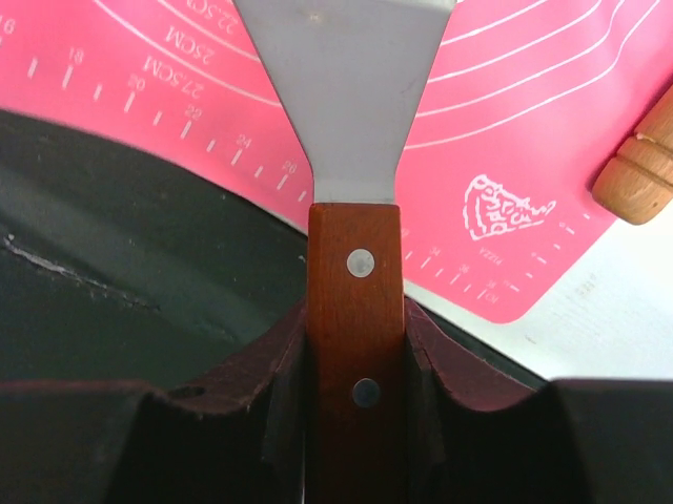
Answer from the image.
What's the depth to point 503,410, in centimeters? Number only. 4.1
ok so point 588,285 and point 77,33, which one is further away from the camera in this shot point 588,285
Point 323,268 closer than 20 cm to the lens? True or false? True.
